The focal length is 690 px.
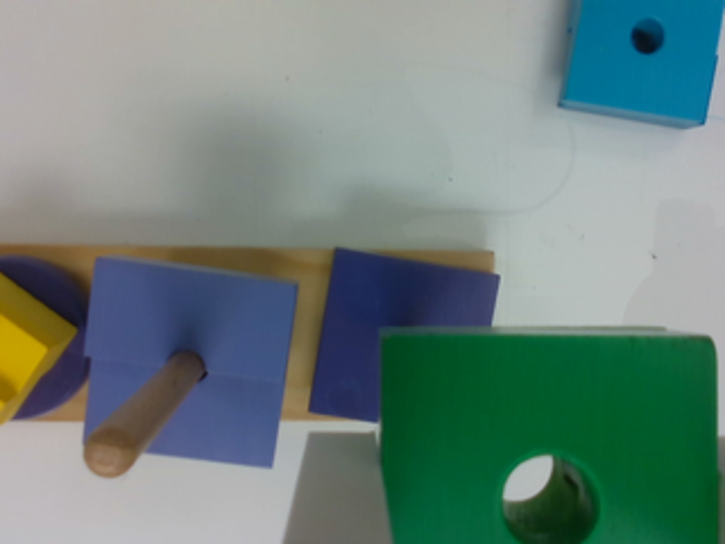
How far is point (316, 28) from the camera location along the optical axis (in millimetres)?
347

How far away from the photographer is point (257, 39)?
0.35 metres

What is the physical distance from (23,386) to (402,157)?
20.1cm

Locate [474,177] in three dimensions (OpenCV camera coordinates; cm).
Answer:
(5.6, -4.7, 35.4)

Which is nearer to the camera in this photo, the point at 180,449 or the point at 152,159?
the point at 180,449

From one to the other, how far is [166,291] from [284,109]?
128 millimetres

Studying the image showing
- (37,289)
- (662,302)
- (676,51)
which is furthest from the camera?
(662,302)

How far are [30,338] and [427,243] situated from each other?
186 millimetres

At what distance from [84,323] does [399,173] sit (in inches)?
6.50

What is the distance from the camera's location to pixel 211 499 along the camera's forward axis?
355 millimetres

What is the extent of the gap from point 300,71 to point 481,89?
0.09 metres

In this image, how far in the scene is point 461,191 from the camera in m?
0.35

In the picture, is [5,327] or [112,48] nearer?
[5,327]

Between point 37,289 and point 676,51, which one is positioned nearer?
point 37,289

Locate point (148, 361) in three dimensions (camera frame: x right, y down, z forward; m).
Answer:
(-0.082, 0.034, 0.264)

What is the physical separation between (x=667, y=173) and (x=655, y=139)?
18mm

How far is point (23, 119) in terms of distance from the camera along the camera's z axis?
0.34m

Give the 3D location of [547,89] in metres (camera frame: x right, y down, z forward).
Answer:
(0.092, -0.091, 0.352)

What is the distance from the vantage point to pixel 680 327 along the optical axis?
0.36 metres

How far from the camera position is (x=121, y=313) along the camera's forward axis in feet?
0.86

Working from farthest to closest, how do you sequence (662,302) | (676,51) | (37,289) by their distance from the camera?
(662,302) → (676,51) → (37,289)

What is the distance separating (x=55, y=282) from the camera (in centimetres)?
31.1

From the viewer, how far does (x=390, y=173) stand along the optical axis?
0.35m
